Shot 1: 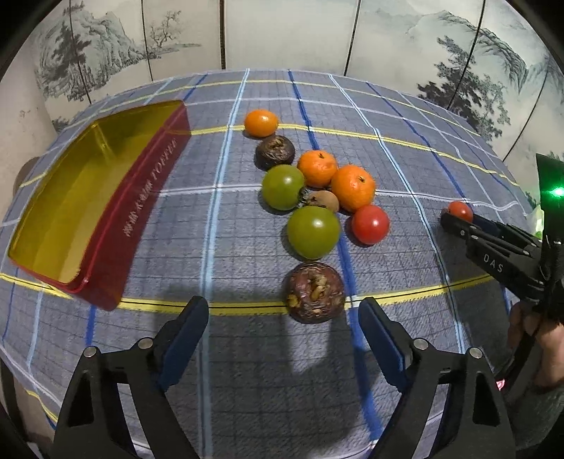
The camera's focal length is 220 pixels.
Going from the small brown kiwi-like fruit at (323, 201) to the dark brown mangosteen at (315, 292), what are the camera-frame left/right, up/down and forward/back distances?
left by 1.2 centimetres, down by 5.9 centimetres, back by 4.1 centimetres
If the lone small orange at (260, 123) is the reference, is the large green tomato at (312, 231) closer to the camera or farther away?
closer
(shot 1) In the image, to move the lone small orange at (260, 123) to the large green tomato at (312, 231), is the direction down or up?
down
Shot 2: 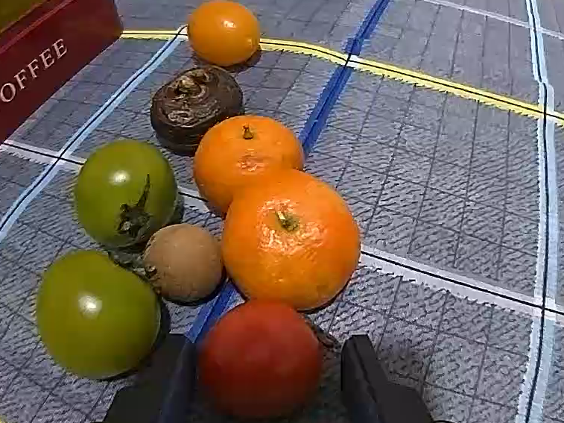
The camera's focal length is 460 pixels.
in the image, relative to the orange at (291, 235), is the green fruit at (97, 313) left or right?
left
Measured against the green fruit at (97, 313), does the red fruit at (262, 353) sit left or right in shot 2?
right
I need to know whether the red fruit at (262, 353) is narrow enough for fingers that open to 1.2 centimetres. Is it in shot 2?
no
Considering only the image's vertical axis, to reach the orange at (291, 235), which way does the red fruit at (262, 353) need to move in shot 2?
up
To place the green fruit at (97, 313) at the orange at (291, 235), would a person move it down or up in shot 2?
up
